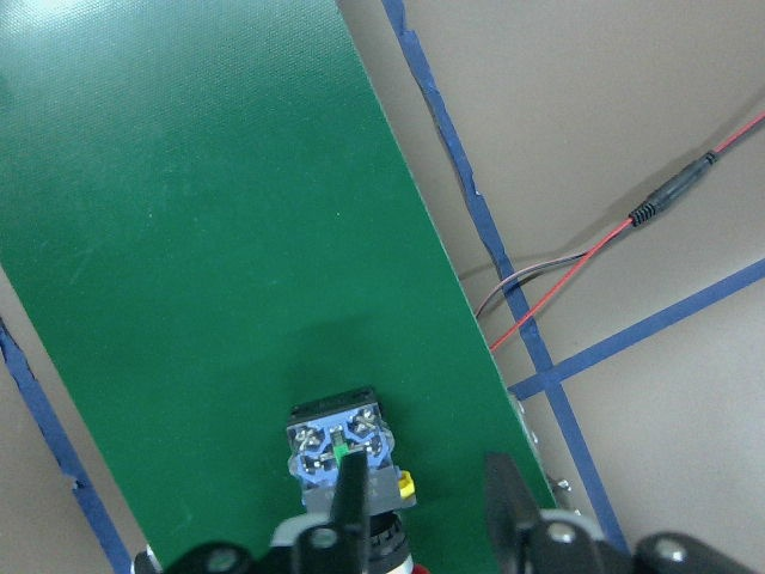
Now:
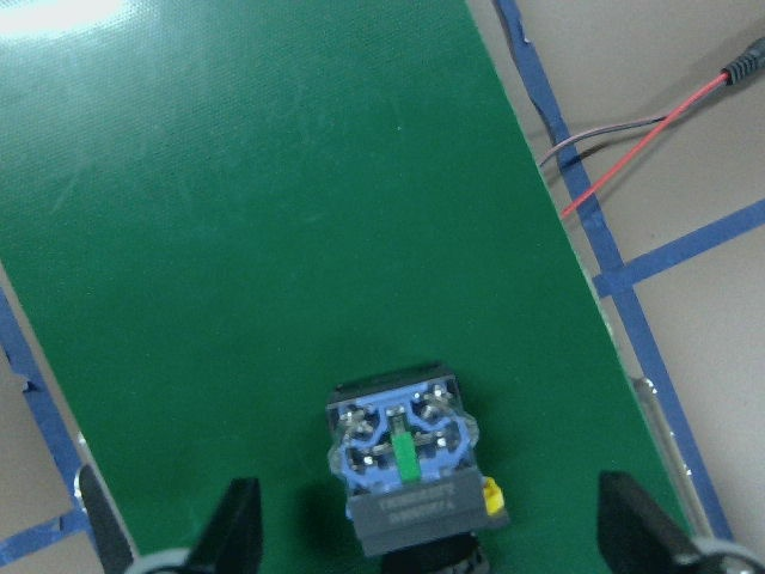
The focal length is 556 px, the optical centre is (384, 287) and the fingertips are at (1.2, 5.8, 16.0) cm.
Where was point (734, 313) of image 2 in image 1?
[640, 399]
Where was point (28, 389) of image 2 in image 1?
[77, 488]
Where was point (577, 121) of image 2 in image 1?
[518, 255]
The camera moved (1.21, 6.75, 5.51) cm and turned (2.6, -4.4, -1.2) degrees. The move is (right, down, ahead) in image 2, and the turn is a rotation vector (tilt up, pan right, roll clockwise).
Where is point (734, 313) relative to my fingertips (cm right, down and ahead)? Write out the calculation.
In image 1: (640, 399)
Lens distortion: small
Corrected for the turn = (640, 399) rotated by (-2.6, 4.4, 1.2) degrees = (694, 437)
Parallax in y = 437 - 313 = 124 px
Pixels from centre = 437 - 287 = 150 px
Depth = (focal length * move down - pixels from centre * move ahead) / parallax = (556 * 6.75 - 150 * 5.51) / 124 = (3753 - 826.5) / 124 = 2926.5 / 124 = 23.6 cm
Right of the camera = (x - centre x) * depth / focal length = (734 - 384) * 23.6 / 556 = 14.9 cm
Down from the camera = (y - centre y) * depth / focal length = (313 - 287) * 23.6 / 556 = 1.1 cm
Offset = (right, down, depth) - fingertips = (14.9, 1.1, 23.6) - (1.2, 5.8, 16.0) = (13.7, -4.7, 7.6) cm
Between the fingers? no
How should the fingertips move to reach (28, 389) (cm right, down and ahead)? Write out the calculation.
In image 1: (77, 488)
Lens distortion: small
Corrected for the turn = (77, 488) rotated by (-2.6, 4.4, 1.2) degrees = (122, 503)
Parallax in y = 503 - 389 = 114 px
Pixels from centre = 503 - 287 = 216 px
Depth = (focal length * move down - pixels from centre * move ahead) / parallax = (556 * 6.75 - 216 * 5.51) / 114 = (3753 - 1190.16) / 114 = 2562.84 / 114 = 22.5 cm
Right of the camera = (x - centre x) * depth / focal length = (28 - 384) * 22.5 / 556 = -14.4 cm
Down from the camera = (y - centre y) * depth / focal length = (389 - 287) * 22.5 / 556 = 4.1 cm
Offset = (right, down, depth) - fingertips = (-14.4, 4.1, 22.5) - (1.2, 5.8, 16.0) = (-15.6, -1.7, 6.5) cm
Between the fingers? no
